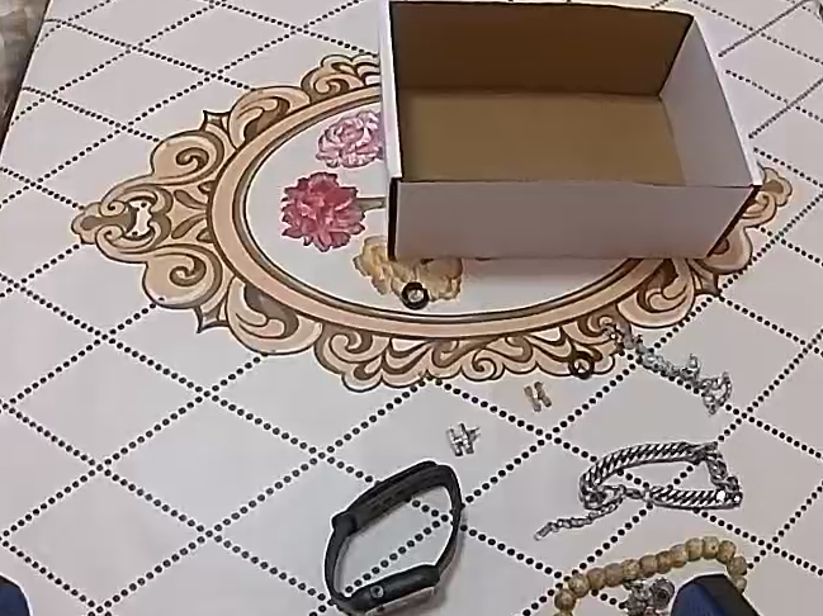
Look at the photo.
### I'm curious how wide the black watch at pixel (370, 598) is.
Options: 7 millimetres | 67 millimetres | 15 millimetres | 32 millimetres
67 millimetres

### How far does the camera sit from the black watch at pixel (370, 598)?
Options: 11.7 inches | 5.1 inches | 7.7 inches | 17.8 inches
11.7 inches

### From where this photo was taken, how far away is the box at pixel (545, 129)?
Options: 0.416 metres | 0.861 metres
0.416 metres

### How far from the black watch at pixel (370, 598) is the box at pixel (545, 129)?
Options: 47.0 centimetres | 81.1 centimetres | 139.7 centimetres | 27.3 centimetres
27.3 centimetres

